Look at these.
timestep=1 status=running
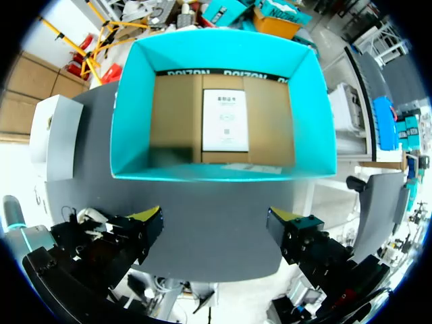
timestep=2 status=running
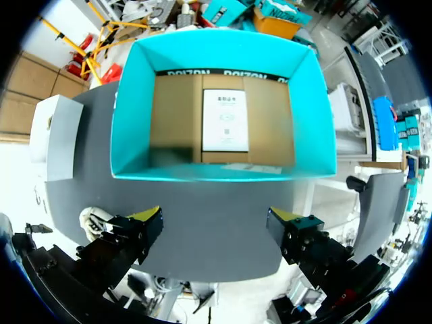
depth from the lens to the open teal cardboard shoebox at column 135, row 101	10 inches
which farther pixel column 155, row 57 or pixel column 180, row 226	pixel column 180, row 226
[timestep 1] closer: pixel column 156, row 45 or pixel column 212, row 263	pixel column 156, row 45
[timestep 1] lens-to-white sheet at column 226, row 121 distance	14 inches
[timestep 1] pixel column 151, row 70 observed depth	12 inches
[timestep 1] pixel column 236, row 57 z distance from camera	11 inches
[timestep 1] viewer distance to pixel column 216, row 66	12 inches
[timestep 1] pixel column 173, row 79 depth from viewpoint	13 inches
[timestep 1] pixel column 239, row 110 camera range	14 inches
